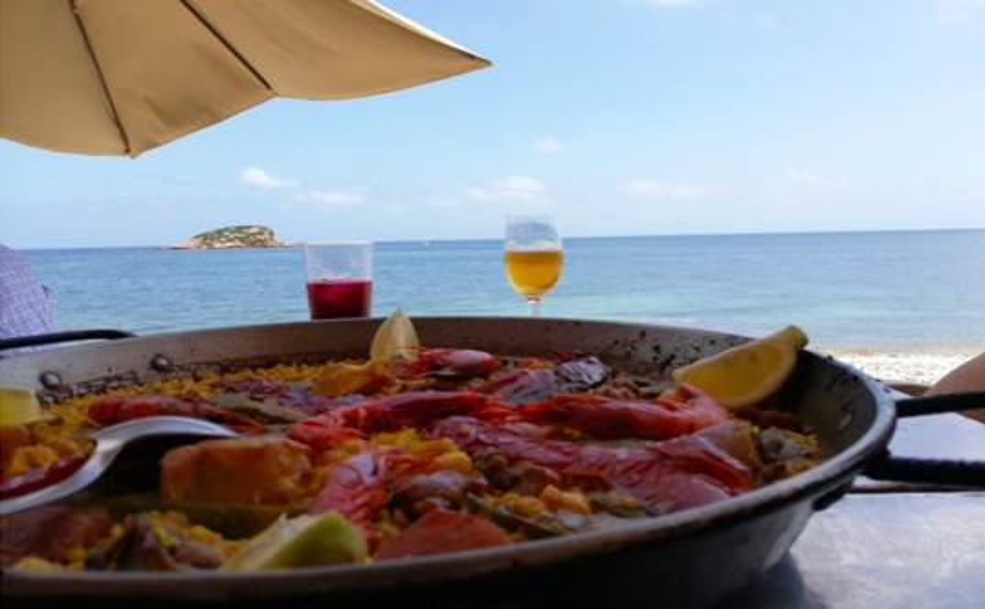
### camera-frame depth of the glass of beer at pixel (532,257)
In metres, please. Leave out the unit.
1.098

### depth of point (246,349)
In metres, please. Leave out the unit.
0.960

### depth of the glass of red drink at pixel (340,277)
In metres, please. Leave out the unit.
1.076

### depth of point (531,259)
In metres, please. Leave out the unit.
1.098

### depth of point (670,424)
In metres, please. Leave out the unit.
0.718

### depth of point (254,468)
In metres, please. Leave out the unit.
0.634

